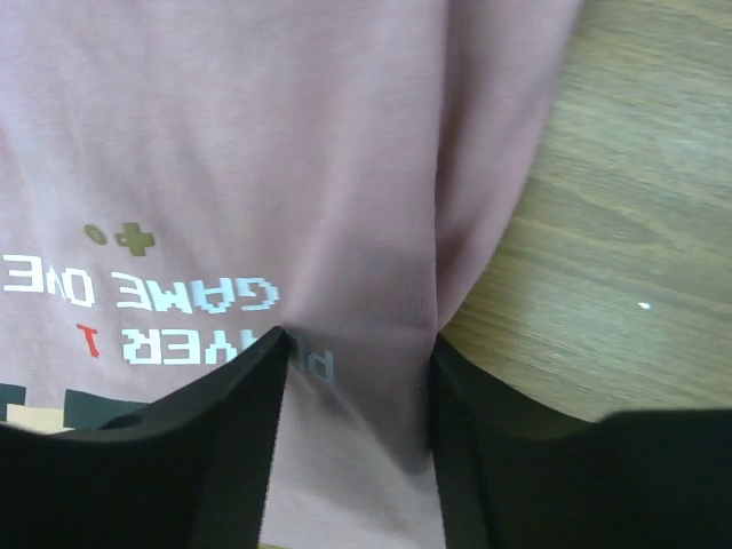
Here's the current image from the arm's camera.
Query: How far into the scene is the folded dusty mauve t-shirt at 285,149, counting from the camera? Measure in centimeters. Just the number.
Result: 12.2
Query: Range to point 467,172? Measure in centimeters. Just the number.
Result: 11.8
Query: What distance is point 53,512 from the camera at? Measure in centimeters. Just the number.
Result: 4.5
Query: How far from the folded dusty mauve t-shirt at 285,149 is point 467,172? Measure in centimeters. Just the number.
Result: 4.9
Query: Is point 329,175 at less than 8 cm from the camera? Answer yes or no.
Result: No
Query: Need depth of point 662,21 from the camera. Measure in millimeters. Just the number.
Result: 106
